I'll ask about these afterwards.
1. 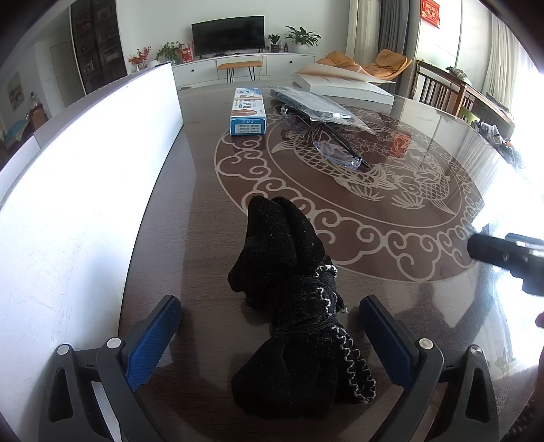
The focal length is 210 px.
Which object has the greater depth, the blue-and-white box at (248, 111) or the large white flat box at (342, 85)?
The large white flat box.
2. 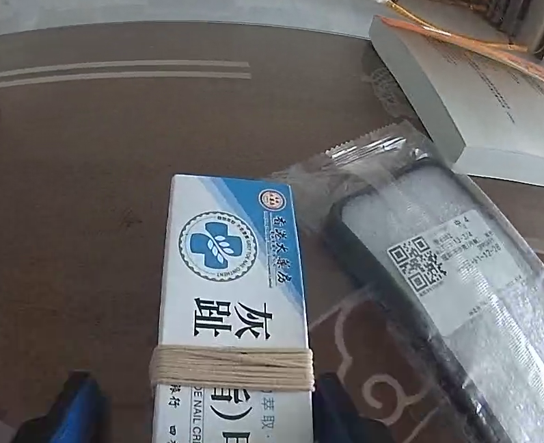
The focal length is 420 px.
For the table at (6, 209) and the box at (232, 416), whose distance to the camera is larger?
The table.
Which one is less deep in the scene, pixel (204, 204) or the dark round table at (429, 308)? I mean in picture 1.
The dark round table at (429, 308).
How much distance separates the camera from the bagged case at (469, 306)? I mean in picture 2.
5.8 in.
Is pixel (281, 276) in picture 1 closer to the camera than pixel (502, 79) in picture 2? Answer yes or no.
Yes.
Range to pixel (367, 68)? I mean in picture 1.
64.8 in.
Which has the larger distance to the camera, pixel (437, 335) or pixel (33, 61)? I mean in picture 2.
Pixel (33, 61).
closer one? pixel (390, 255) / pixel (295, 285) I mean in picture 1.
Pixel (295, 285).
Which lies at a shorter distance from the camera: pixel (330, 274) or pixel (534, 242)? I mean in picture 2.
Pixel (330, 274).
